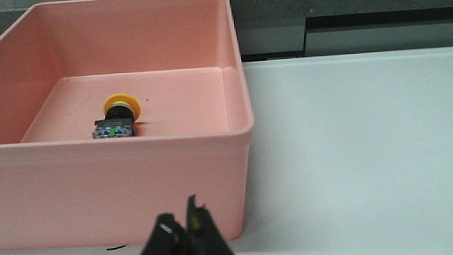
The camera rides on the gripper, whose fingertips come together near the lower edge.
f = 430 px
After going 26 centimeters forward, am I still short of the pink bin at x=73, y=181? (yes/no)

no

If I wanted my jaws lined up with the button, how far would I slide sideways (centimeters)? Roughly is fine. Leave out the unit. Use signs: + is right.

-6

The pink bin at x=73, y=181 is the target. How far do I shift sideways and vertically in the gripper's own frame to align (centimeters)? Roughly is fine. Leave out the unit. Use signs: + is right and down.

[-7, 6]

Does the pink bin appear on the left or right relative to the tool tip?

left

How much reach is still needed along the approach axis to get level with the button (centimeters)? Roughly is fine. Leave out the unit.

30

